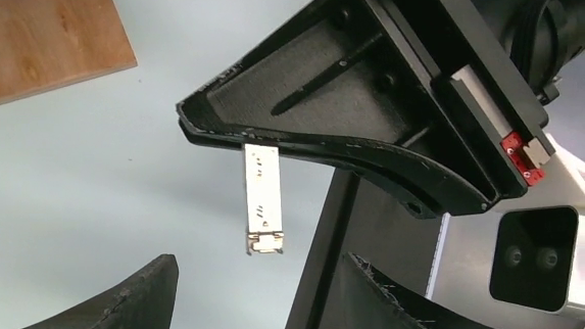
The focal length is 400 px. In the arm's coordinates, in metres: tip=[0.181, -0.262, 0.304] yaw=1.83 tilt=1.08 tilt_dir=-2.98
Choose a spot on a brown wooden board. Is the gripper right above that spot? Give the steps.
Brown wooden board: at (18, 32)
Where the gripper would land: (213, 283)
Offset right in the picture ≈ -0.215 m
Offset up in the picture ≈ 0.267 m
Picture right, in the arm's axes = (cos(yaw), sin(yaw)) = (cos(1.83), sin(1.83)) = (-0.256, 0.967)
Picture up, in the arm's axes = (-sin(yaw), cos(yaw)) = (-0.967, -0.256)
Move = offset right × picture right + offset up × picture up = -0.215 × (-0.256, 0.967) + 0.267 × (-0.967, -0.256) = (-0.203, -0.276) m
Target = tip + move = (0.181, -0.262) + (-0.203, -0.276) = (-0.022, -0.538) m
Distance to move = √((-0.203)² + (-0.276)²) = 0.343 m
Lined up (within 0.02 m)? 0.343 ≥ 0.02, so no
